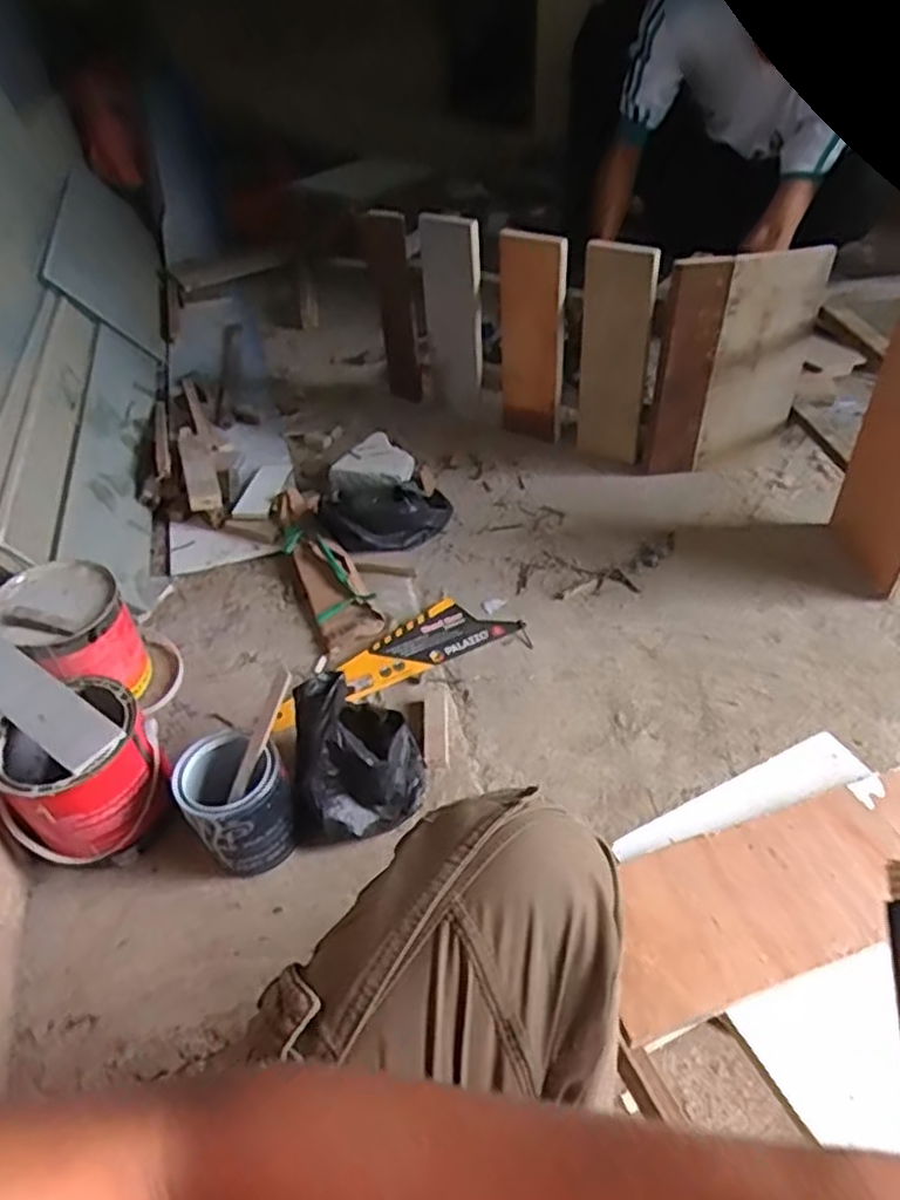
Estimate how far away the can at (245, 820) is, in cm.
81.6
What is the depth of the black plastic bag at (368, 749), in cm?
84.7
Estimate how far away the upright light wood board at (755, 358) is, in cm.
117.9
